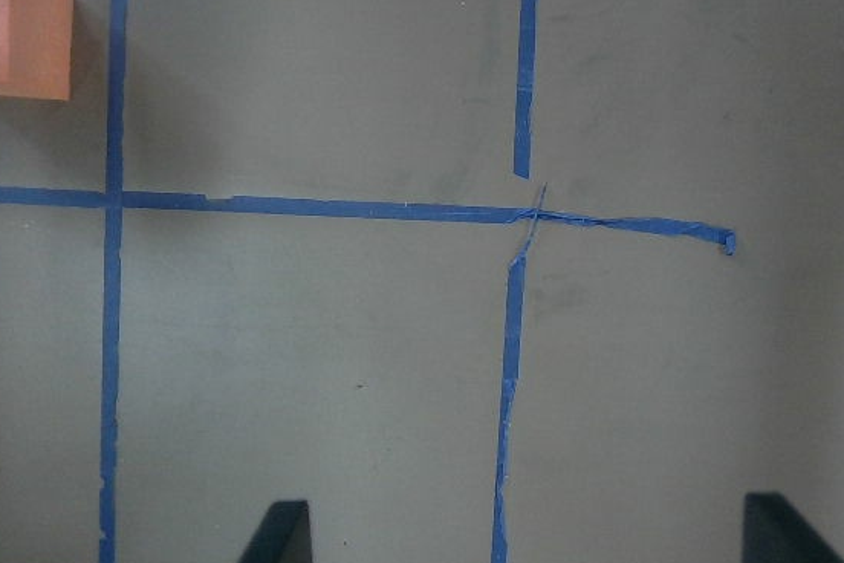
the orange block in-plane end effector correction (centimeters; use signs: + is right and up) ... -24.9, +16.4
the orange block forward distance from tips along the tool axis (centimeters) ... 22.9
